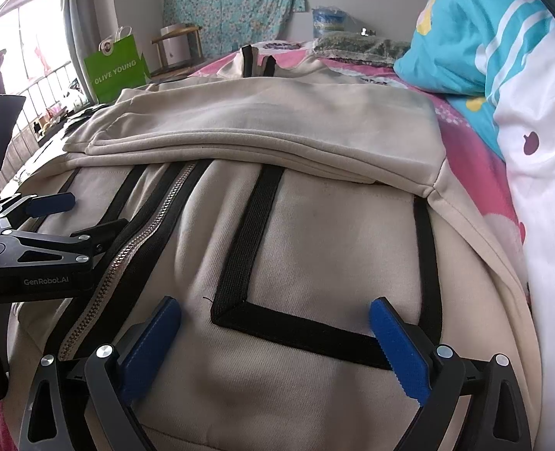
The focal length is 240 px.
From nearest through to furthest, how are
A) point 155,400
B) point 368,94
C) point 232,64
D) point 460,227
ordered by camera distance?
point 155,400
point 460,227
point 368,94
point 232,64

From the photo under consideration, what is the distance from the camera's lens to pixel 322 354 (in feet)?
0.268

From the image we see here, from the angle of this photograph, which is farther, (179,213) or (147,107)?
(147,107)

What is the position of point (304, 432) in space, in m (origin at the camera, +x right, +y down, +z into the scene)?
(0.011, 0.075, 0.062)

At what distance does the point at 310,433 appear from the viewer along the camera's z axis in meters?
0.061

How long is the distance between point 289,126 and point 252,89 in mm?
91

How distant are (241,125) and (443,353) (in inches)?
6.83

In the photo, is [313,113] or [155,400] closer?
[155,400]

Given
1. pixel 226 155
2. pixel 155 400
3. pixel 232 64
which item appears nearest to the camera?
pixel 155 400

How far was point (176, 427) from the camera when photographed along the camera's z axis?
60 millimetres

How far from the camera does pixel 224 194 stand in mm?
128

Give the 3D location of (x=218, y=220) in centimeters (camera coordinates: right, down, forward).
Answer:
(-3.0, -0.3, 11.8)

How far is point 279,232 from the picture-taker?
112mm

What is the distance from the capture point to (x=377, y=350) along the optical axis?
81 mm

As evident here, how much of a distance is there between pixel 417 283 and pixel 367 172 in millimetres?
66

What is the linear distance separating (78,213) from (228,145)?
133mm

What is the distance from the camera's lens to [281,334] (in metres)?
0.086

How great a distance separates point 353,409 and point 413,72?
49.1 cm

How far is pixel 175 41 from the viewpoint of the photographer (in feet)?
4.255

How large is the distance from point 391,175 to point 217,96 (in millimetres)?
188

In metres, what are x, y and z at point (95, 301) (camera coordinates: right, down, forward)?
(-0.086, 0.035, 0.083)

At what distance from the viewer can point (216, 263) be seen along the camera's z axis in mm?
104

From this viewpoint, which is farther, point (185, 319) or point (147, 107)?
point (147, 107)
